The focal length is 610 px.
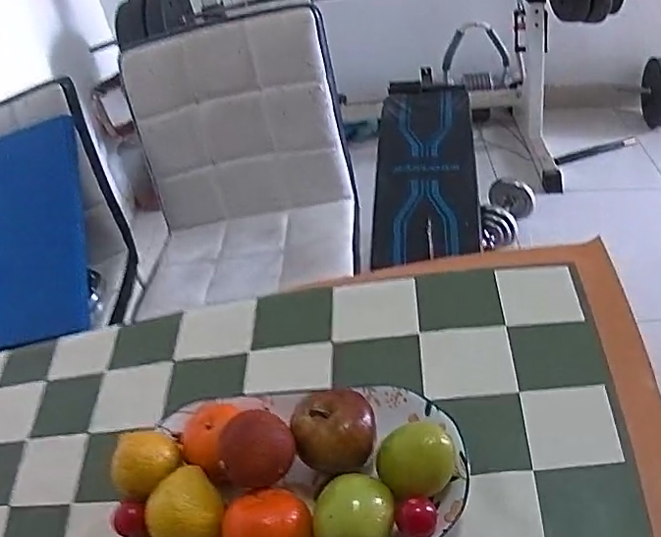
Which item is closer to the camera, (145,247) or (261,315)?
(261,315)

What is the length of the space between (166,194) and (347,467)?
94.5cm

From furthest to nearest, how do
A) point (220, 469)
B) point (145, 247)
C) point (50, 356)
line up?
point (145, 247), point (50, 356), point (220, 469)

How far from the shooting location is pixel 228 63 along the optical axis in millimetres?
1082

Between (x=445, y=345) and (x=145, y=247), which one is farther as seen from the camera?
(x=145, y=247)

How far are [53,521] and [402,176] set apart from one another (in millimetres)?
1407

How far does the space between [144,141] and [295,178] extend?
1.022 feet

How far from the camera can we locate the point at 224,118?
1.143 metres

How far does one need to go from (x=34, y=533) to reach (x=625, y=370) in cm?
54.1

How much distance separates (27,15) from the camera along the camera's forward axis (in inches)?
61.37

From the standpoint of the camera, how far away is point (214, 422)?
0.441m

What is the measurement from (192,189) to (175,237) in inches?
4.27

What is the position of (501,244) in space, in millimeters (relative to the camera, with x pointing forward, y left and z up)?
(1613, -459, 75)

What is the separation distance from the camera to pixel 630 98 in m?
2.216

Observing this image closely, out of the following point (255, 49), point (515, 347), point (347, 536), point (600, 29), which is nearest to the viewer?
point (347, 536)

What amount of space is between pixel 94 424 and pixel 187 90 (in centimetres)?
75.7

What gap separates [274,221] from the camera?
122.3 centimetres

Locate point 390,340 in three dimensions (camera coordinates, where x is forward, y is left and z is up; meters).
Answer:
(0.540, -0.054, -0.064)

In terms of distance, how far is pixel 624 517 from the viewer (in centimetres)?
37.1

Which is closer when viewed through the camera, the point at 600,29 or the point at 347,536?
the point at 347,536

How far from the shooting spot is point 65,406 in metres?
0.564

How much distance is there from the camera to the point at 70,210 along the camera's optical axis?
42.25 inches

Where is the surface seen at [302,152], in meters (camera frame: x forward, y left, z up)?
(1.167, 0.056, 0.227)
